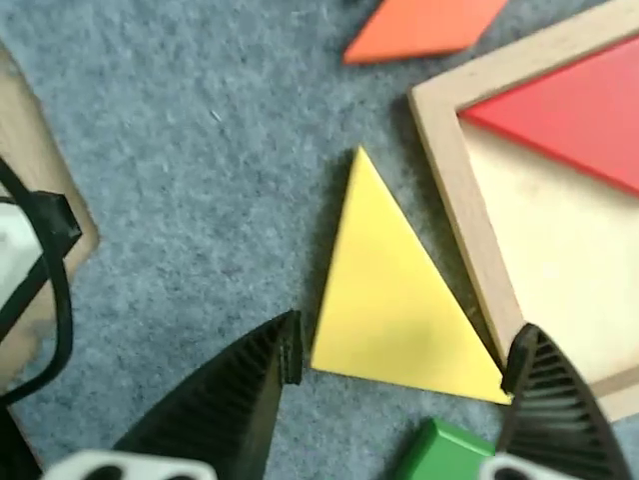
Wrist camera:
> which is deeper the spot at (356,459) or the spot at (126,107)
the spot at (356,459)
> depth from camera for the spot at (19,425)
roughly 0.149m
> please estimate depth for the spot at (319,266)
roughly 0.140m
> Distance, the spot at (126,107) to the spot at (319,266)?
roughly 0.072m
